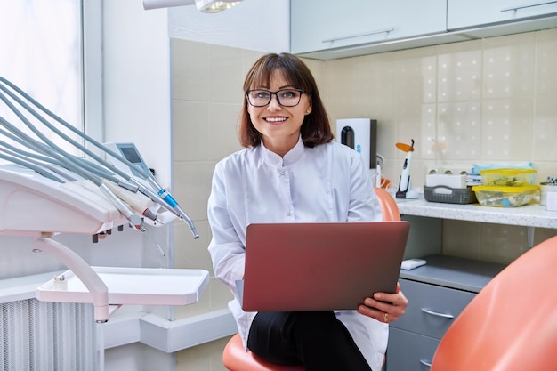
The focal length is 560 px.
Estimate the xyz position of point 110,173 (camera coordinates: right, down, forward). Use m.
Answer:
(-0.29, -0.02, 0.95)

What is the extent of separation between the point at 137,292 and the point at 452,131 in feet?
6.01

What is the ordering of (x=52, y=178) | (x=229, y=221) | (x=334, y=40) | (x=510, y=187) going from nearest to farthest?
1. (x=52, y=178)
2. (x=229, y=221)
3. (x=510, y=187)
4. (x=334, y=40)

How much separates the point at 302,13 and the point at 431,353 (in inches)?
65.6

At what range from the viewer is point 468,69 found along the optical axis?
2414 mm

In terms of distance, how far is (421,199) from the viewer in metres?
2.44

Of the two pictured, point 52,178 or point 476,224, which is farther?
point 476,224

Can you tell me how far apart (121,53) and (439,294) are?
5.51ft

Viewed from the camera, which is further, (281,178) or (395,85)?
(395,85)

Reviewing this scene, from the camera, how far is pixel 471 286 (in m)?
1.95

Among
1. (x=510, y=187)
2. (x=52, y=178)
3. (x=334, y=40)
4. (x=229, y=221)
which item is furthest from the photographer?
(x=334, y=40)

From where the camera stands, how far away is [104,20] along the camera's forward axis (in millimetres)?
2539

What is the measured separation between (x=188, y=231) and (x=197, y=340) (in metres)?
0.46

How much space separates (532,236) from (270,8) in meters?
1.57

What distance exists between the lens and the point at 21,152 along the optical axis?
908 millimetres

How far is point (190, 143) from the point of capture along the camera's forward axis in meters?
2.35

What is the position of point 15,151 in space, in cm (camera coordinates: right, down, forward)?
(-43, -5, 90)

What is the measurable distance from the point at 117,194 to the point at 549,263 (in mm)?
843

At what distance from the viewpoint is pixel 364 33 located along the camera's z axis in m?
2.46

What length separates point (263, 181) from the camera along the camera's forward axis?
168 cm

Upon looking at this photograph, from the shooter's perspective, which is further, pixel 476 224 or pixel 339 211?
pixel 476 224

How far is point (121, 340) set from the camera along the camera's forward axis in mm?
2332

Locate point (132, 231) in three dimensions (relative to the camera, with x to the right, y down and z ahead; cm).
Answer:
(-64, 20, 242)
